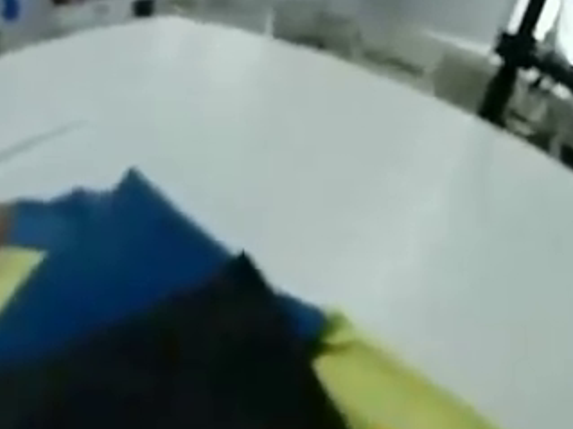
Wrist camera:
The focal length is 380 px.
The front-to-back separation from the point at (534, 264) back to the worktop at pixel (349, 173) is 6 centimeters.
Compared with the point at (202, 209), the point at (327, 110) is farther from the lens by 17 centimeters.
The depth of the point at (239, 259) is 16 centimeters.
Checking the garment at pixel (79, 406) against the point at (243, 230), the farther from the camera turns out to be the point at (243, 230).
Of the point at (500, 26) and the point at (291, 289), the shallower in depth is the point at (291, 289).
